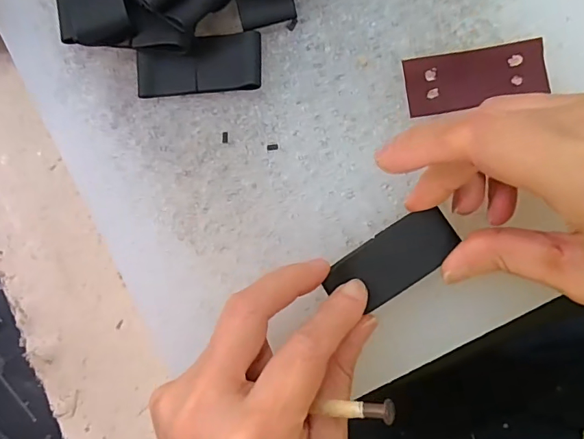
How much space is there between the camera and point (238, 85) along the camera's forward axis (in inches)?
8.52

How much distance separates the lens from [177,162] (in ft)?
0.739

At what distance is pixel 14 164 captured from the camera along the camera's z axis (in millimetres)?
260

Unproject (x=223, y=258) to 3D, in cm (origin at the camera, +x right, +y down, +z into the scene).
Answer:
(-3.3, 1.9, 22.0)

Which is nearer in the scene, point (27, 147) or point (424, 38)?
point (424, 38)

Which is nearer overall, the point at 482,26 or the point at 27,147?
the point at 482,26

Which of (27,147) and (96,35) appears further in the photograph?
(27,147)

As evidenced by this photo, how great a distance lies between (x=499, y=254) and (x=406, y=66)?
0.093 m

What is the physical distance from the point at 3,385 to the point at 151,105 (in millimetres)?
200

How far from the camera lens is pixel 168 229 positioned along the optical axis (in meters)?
0.224

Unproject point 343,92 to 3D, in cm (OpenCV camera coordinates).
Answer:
(2.4, -6.0, 21.7)

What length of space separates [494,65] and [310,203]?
0.104 metres

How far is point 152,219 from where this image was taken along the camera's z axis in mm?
226

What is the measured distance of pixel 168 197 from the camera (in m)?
0.225

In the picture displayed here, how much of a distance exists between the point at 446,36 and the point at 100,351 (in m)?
0.237

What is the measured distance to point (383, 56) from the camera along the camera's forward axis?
215 millimetres

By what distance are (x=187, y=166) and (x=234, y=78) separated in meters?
0.048

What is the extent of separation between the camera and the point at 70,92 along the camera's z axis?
0.772 feet

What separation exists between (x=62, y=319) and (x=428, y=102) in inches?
8.75

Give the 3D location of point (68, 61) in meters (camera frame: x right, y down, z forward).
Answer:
(-0.116, -0.082, 0.237)

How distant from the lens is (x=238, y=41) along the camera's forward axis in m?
0.218
